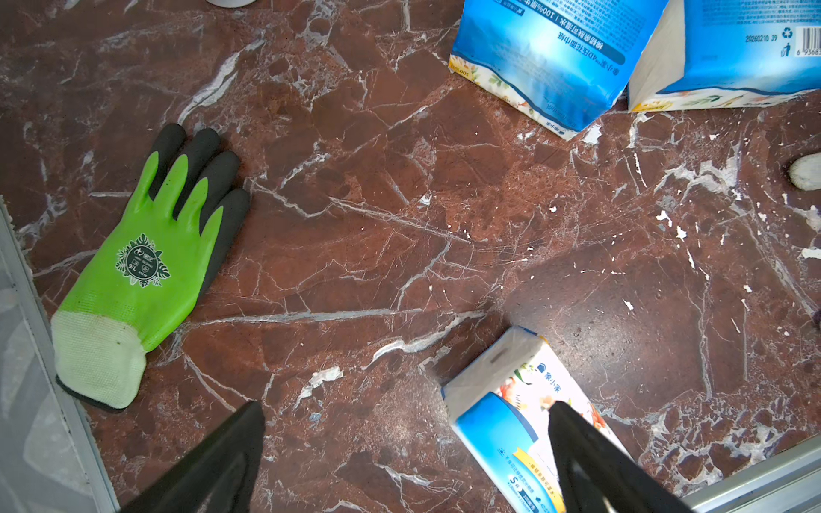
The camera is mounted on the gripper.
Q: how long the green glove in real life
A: 9.0 inches.
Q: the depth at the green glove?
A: 10.0 inches.
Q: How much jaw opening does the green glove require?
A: 3.7 inches.
